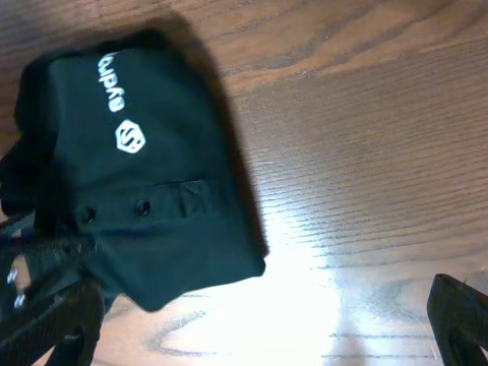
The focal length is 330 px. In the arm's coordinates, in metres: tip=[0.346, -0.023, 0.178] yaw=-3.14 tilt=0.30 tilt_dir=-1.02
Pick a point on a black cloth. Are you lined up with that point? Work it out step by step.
Black cloth: pixel (149, 197)
Where the gripper would land: (300, 184)
Offset right in the picture: about -0.109 m
Offset up in the picture: about -0.005 m
Picture right, in the arm's axes = (cos(yaw), sin(yaw)) = (cos(-3.14), sin(-3.14)) = (-1.000, -0.002)
Picture up, in the arm's axes = (-sin(yaw), cos(yaw)) = (0.002, -1.000)
Move = offset right * picture right + offset up * picture up = -0.109 * (-1.000, -0.002) + (-0.005) * (0.002, -1.000) = (0.109, 0.005) m
New position = tip + move = (0.346, -0.023) + (0.109, 0.005) = (0.455, -0.018) m
Length of the move = sqrt(0.109^2 + 0.005^2) = 0.109 m
Lined up (within 0.02 m)? 0.109 >= 0.02, so no
